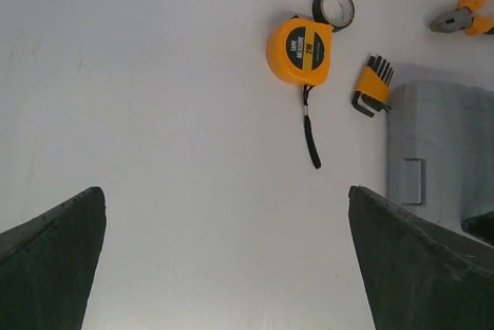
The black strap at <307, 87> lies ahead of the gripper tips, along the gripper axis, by twenty-one centimetres.
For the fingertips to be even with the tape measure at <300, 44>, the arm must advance twenty-three centimetres.
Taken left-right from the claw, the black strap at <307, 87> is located seven centimetres to the right.
